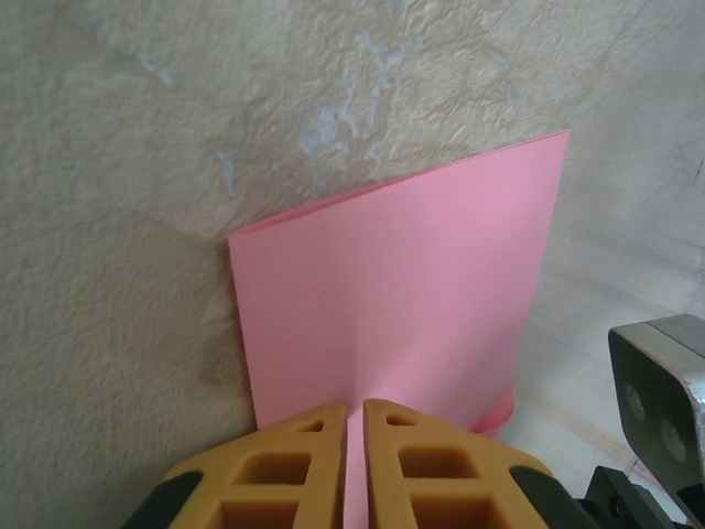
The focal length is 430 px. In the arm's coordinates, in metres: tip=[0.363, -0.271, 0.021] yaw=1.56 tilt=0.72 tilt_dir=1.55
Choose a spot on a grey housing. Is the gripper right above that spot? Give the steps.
Grey housing: at (661, 386)
Where the gripper would land: (345, 413)
Offset right in the image ≈ 0.070 m
Offset up in the image ≈ -0.004 m
Image right, in the arm's axes = (cos(yaw), sin(yaw)) = (cos(1.56), sin(1.56)) = (0.011, 1.000)
Image up, in the arm's axes = (-sin(yaw), cos(yaw)) = (-1.000, 0.011)
Move = offset right × image right + offset up × image up = 0.070 × (0.011, 1.000) + (-0.004) × (-1.000, 0.011) = (0.005, 0.070) m
Goal = tip + move = (0.363, -0.271) + (0.005, 0.070) = (0.368, -0.201) m
Length of the move = √(0.005² + 0.070²) = 0.070 m
Lined up (within 0.02 m)? 0.070 ≥ 0.02, so no
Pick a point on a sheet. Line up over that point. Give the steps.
Sheet: at (397, 287)
Where the gripper would land: (345, 413)
Offset right in the image ≈ 0.014 m
Offset up in the image ≈ 0.028 m
Image right, in the arm's axes = (cos(yaw), sin(yaw)) = (cos(1.56), sin(1.56)) = (0.011, 1.000)
Image up, in the arm's axes = (-sin(yaw), cos(yaw)) = (-1.000, 0.011)
Move = offset right × image right + offset up × image up = 0.014 × (0.011, 1.000) + 0.028 × (-1.000, 0.011) = (-0.028, 0.014) m
Goal = tip + move = (0.363, -0.271) + (-0.028, 0.014) = (0.335, -0.257) m
Length of the move = √((-0.028)² + 0.014²) = 0.031 m
Lined up before moving (within 0.02 m)? 0.031 ≥ 0.02, so no
